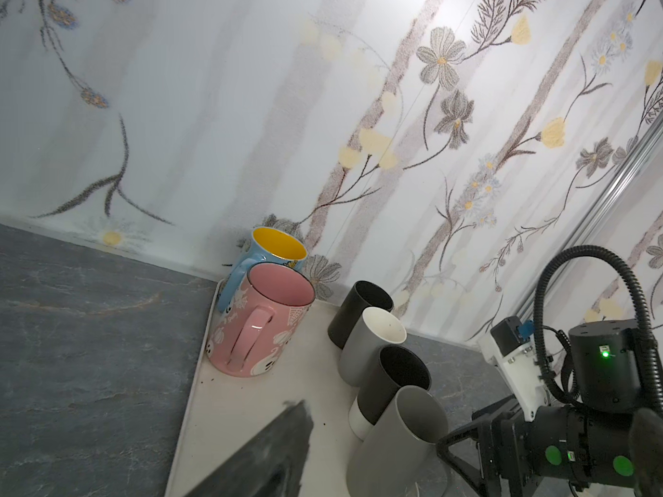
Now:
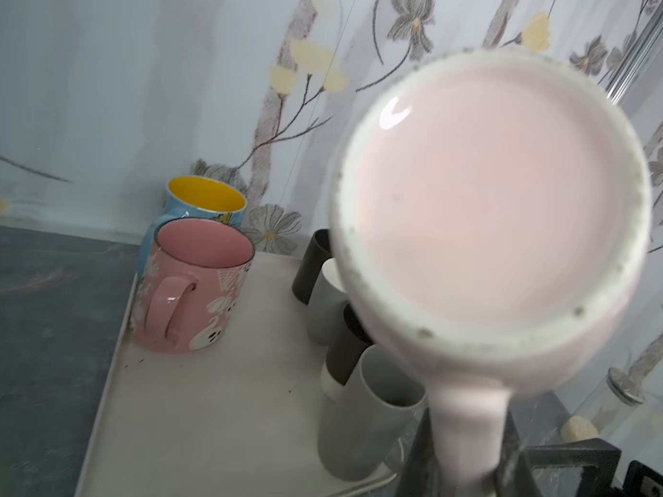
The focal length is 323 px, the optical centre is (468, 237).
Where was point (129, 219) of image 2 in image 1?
[206, 258]
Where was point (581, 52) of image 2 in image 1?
[590, 149]
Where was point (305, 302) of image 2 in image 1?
[339, 345]
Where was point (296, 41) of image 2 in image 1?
[364, 130]
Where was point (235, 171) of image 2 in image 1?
[297, 225]
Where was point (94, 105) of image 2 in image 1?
[208, 168]
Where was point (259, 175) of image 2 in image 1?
[315, 230]
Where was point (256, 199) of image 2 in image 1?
[309, 249]
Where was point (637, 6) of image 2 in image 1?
[638, 117]
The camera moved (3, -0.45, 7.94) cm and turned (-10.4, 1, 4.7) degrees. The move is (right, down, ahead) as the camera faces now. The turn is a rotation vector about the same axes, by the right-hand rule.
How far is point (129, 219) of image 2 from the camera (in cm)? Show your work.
Match in image 1: (206, 258)
Lens distortion: small
With the camera's turn undone = (206, 258) rotated by (10.4, -1, -4.7) degrees = (197, 221)
Shift in x = 197 - 129 = 68 px
Pixels from centre = 197 - 468 = -271 px
Depth = (focal length × move right - pixels from centre × move ahead) / shift = (323 × 3 - (-271) × 7.94) / 68 = (969 - (-2151.74)) / 68 = 3120.74 / 68 = 45.9 cm
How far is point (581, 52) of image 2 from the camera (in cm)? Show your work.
Match in image 1: (590, 149)
Lens distortion: small, but non-square pixels can throw off triangulation
Estimated depth ≈ 73.3 cm
